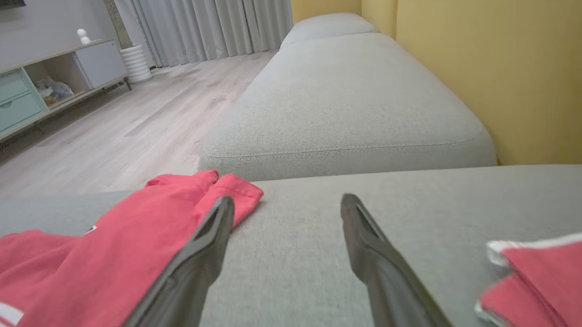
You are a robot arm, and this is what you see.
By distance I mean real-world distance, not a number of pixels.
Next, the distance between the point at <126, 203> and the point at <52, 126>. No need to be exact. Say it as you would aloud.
two hundred fifty-one centimetres

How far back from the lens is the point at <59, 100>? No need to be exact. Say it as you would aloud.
two hundred six centimetres

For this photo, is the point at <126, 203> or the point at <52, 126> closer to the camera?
the point at <126, 203>

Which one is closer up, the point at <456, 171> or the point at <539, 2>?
the point at <456, 171>

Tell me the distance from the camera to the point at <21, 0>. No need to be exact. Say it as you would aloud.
one hundred ninety-four centimetres

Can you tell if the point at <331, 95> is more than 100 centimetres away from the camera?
no

